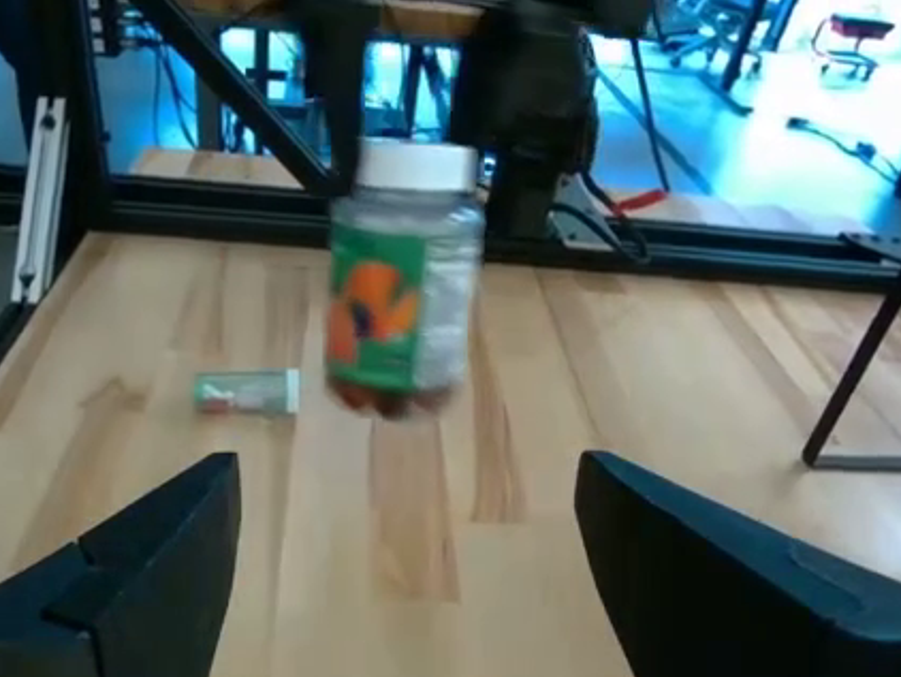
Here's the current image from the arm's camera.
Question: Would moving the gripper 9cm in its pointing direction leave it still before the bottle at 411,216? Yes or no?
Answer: Yes

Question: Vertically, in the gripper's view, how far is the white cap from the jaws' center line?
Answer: 3.5cm up

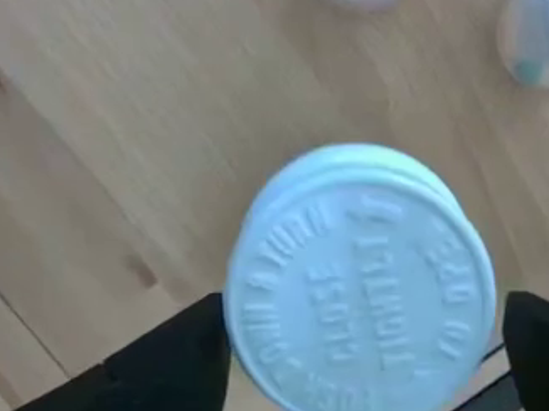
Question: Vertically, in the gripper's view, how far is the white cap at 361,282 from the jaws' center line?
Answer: 1.5cm up

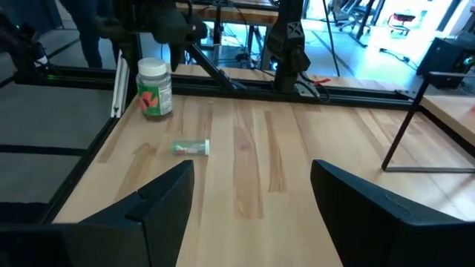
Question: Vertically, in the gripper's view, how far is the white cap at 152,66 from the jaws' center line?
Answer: 1.3cm up

